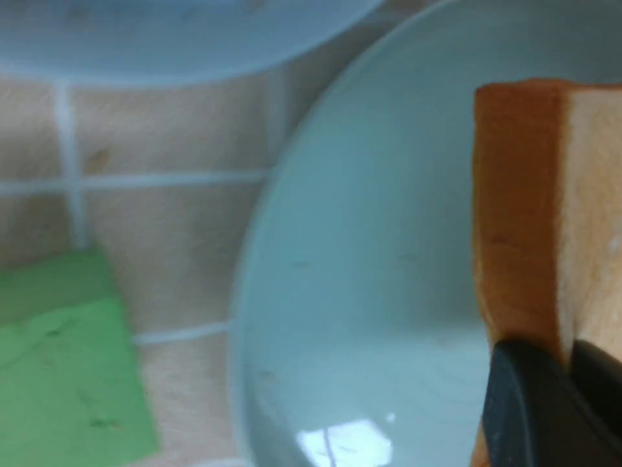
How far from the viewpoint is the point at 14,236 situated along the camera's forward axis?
0.12m

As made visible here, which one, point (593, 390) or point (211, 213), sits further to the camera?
point (211, 213)

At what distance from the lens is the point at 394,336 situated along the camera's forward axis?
17.0 cm

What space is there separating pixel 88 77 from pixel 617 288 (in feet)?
0.37

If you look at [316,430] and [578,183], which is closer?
[578,183]

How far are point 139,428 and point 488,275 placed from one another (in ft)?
0.23

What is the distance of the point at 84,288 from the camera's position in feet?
0.36

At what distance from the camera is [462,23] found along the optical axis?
15.4cm

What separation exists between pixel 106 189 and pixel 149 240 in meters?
0.01

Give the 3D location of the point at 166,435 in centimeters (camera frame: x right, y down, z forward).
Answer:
(-3.7, 5.1, 14.9)

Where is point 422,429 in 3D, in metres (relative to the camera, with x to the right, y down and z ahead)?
(0.035, 0.061, 0.183)

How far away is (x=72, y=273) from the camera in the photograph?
0.12m

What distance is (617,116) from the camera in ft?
0.36

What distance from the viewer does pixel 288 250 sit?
148 mm

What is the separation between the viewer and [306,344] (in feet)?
0.52

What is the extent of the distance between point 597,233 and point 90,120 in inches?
4.18

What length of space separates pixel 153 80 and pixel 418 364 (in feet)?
0.37

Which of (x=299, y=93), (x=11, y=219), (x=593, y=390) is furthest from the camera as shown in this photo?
(x=299, y=93)

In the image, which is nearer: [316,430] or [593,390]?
[593,390]

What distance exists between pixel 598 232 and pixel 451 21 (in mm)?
69

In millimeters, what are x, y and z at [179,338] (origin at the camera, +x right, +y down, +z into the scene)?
(-33, 26, 145)

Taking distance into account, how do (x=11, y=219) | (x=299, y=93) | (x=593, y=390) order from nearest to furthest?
(x=593, y=390) → (x=11, y=219) → (x=299, y=93)

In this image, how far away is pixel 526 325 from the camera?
106mm
